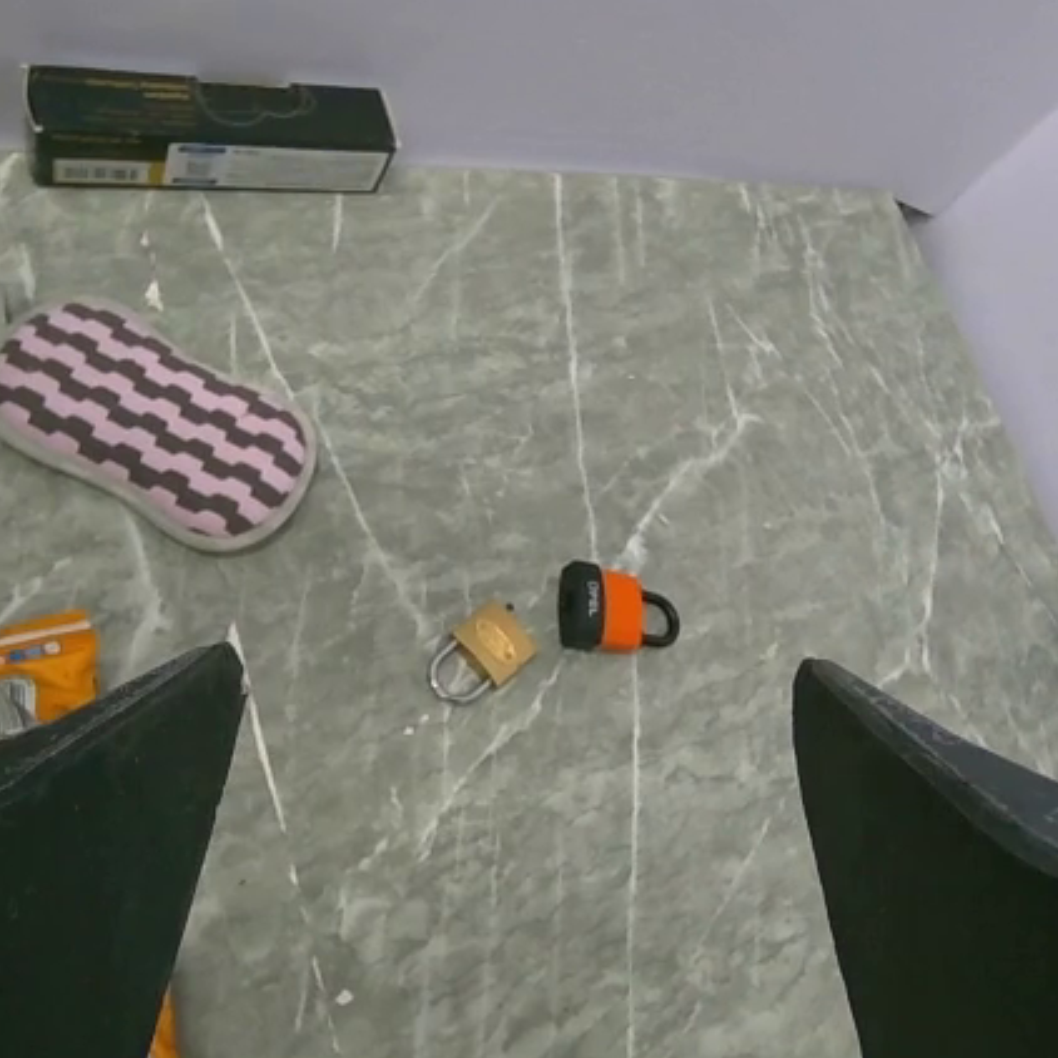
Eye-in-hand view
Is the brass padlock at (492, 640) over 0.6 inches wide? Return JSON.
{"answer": true}
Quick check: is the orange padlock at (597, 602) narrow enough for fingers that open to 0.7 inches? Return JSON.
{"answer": false}
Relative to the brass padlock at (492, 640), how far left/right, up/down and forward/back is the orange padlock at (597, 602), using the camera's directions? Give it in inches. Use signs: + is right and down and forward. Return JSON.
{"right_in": 2.2, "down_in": -0.7, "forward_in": 0.8}
